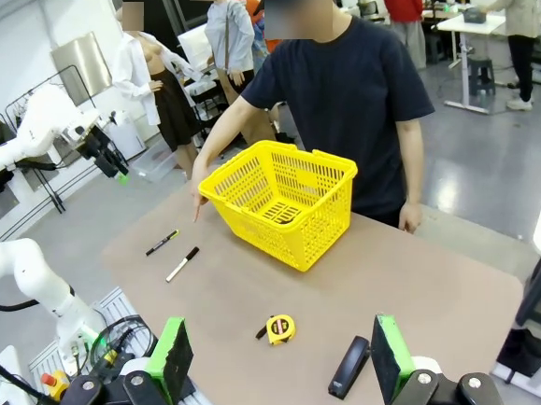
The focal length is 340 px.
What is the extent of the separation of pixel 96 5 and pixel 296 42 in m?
4.077

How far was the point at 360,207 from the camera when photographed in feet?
3.322

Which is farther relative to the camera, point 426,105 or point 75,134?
point 426,105

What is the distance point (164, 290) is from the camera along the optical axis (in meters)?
0.882

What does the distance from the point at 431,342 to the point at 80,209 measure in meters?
3.891

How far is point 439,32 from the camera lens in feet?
13.098

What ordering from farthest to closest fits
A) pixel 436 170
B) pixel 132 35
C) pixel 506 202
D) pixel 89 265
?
pixel 89 265 > pixel 436 170 > pixel 132 35 > pixel 506 202

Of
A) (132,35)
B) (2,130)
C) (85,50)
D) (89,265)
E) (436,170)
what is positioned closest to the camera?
(132,35)

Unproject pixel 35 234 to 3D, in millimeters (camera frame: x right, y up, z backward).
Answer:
(-2895, -362, -3469)

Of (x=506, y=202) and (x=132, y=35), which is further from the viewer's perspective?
(x=132, y=35)

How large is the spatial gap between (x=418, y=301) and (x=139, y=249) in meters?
0.854

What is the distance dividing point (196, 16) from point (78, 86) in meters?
1.719

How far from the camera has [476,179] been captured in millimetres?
2179

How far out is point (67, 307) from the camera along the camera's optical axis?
0.894 meters

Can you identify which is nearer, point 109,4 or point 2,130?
point 2,130

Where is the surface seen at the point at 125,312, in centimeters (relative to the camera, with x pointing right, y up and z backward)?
(-49.8, -37.1, -104.7)

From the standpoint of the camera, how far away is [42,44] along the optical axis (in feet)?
10.324

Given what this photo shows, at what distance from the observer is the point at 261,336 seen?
68.6 cm

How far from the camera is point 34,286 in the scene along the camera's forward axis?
75.7cm

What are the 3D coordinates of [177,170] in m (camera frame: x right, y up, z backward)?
(-0.979, 0.346, -3.492)

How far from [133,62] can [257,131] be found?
41.10 inches

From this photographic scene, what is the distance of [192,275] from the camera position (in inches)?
35.30

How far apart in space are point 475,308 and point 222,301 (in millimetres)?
579
